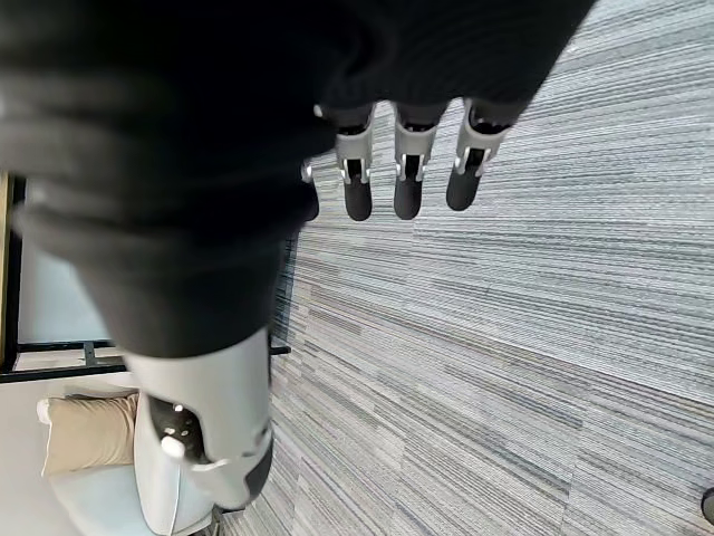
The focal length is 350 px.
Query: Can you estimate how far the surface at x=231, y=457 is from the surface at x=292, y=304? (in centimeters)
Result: Roughly 121.2 centimeters in a straight line.
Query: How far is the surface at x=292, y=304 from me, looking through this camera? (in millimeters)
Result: 1281 millimeters from the camera.
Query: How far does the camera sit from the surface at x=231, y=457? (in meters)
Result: Maybe 0.080 meters.
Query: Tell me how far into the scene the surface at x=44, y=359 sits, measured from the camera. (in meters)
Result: 1.068 meters from the camera.
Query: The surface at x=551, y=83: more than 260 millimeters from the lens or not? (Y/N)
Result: Y
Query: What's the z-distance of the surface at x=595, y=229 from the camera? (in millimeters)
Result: About 566 millimeters from the camera.
